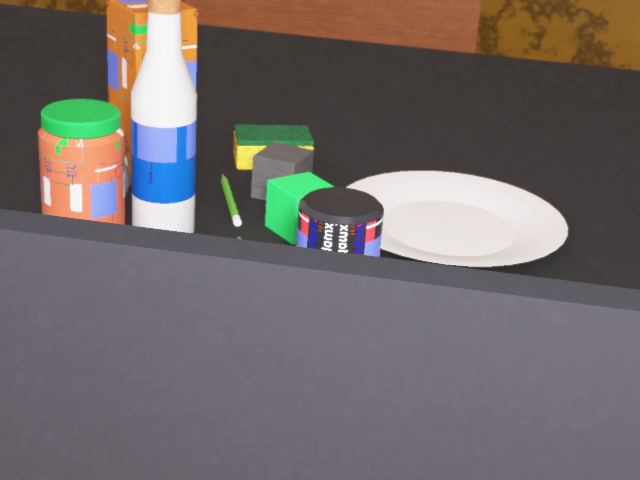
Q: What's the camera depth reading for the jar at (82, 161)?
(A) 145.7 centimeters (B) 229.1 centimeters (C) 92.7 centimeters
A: C
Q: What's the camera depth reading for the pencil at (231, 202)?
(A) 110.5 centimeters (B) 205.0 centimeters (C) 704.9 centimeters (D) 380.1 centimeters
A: A
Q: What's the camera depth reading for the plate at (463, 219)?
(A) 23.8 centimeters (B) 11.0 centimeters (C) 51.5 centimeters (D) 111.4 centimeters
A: D
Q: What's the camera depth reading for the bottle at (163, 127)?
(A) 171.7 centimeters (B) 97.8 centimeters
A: B
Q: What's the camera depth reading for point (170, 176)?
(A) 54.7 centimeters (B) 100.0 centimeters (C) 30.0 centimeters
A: B
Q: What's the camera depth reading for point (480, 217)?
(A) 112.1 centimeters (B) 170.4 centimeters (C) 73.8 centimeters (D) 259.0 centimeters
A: A
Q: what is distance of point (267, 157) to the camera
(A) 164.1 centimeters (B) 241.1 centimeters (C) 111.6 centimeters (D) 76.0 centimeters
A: C
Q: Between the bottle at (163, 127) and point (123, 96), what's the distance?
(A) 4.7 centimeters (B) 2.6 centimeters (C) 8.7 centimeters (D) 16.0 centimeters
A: D
